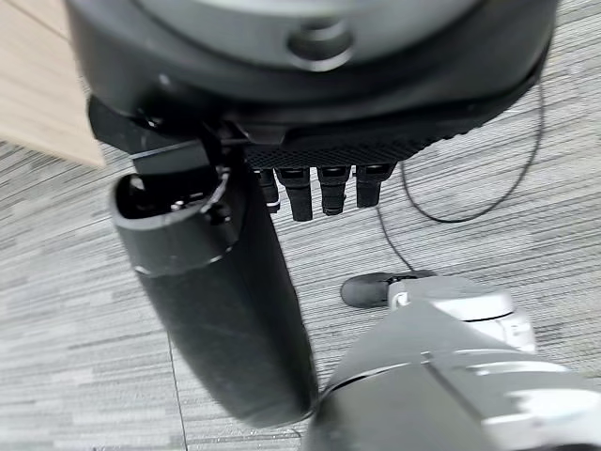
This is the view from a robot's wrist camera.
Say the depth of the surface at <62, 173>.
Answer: 93.6 centimeters
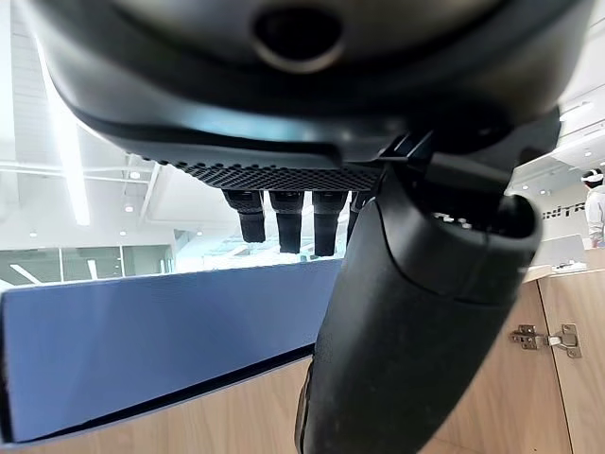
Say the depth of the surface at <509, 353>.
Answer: 55.1 centimeters
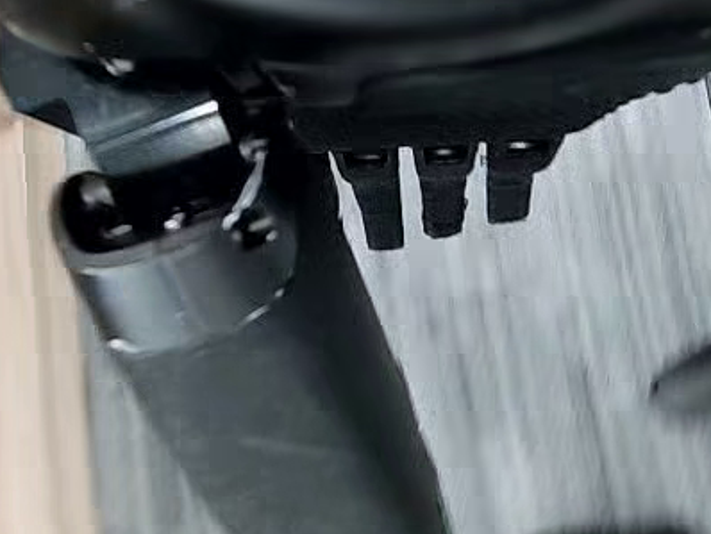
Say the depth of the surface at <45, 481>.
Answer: 60.7 centimeters
